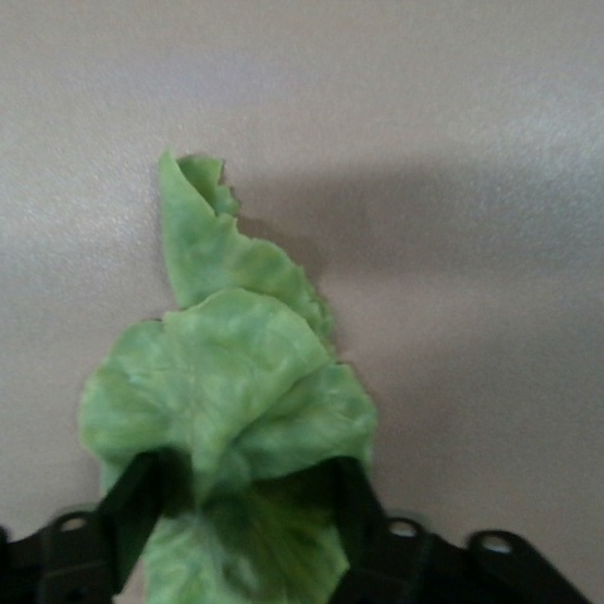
In the end effector frame, what up/down move lines me up with the leaf located at (224,366)? -> Nudge it 5.1 cm up.
Relative to the gripper, how far over to the left or right is the leaf located at (224,366)? -> Approximately 0.3 cm left.
Tell me how far into the scene the leaf located at (224,366) sits, measured from the camera. -> Somewhere near 12.1 cm.
